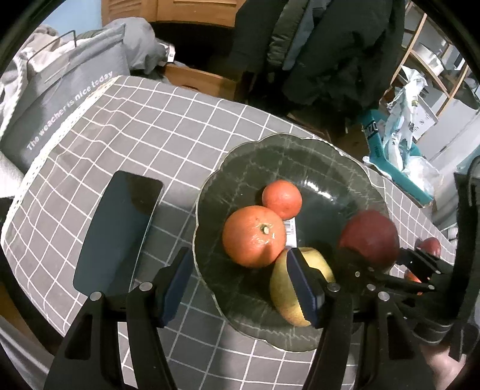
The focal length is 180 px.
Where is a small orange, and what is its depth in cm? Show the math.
Position in the image: (280, 195)
Edge pixels: (266, 186), (299, 210)
Apparent size = √((299 − 266)² + (210 − 186)²) = 41 px
True size ≈ 4.6 cm
Depth = focal length × true size ÷ apparent size = 180 × 4.6 ÷ 41 = 20.2 cm
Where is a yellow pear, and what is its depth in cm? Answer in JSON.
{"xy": [282, 293], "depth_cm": 13.4}
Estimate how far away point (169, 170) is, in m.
0.222
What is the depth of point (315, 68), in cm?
31.8
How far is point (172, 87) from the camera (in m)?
0.252
